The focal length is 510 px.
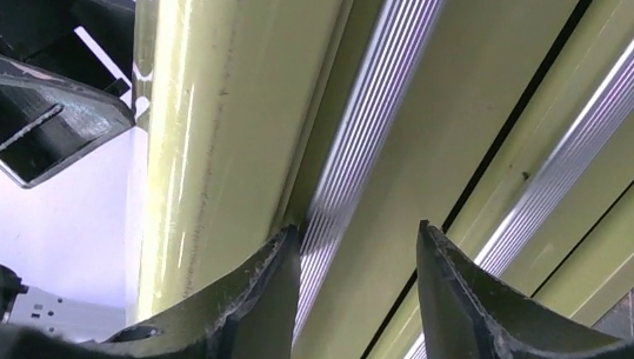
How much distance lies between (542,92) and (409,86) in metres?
0.039

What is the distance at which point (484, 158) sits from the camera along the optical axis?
0.152 m

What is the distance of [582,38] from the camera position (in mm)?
123

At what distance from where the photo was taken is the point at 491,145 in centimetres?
14.8

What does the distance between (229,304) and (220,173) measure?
4.6 cm

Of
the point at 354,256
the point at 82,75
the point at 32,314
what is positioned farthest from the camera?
the point at 32,314

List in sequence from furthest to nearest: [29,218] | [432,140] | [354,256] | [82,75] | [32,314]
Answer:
[29,218], [32,314], [82,75], [354,256], [432,140]

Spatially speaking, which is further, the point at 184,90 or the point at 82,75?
the point at 82,75

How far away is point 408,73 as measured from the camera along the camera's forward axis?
4.61 inches

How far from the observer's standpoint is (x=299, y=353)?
0.669ft

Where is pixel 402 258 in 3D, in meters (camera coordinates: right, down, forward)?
(0.030, 0.028, 0.176)

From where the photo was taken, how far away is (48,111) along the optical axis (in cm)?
24.6

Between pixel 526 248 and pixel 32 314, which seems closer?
pixel 526 248

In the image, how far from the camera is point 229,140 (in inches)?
4.82

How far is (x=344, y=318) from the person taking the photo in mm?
193

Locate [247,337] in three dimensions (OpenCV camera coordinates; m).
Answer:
(-0.011, 0.024, 0.080)

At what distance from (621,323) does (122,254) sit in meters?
0.908

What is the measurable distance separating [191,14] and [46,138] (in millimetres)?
189

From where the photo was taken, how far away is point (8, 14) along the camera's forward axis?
0.279 m

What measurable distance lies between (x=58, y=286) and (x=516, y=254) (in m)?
0.977

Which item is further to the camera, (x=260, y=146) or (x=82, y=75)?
(x=82, y=75)

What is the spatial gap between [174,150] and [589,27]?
10.7 cm

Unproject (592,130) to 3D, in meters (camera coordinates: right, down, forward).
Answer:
(0.075, -0.013, 0.131)
